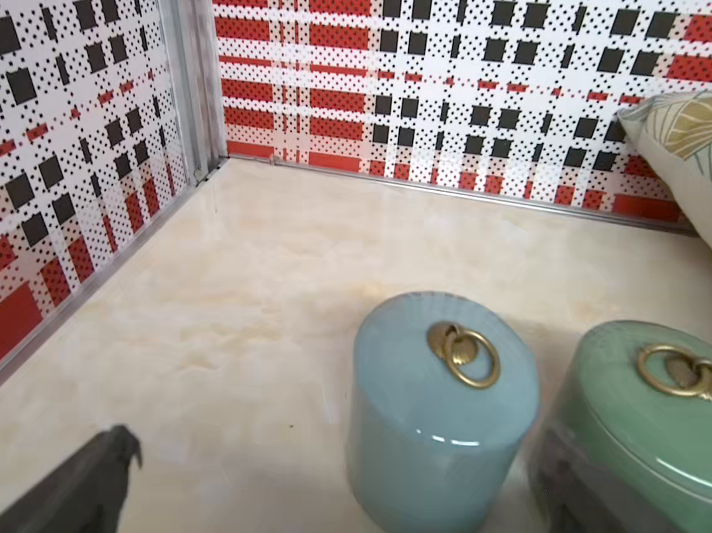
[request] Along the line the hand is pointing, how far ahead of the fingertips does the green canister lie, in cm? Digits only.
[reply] 4.9
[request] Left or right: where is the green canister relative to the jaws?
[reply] right
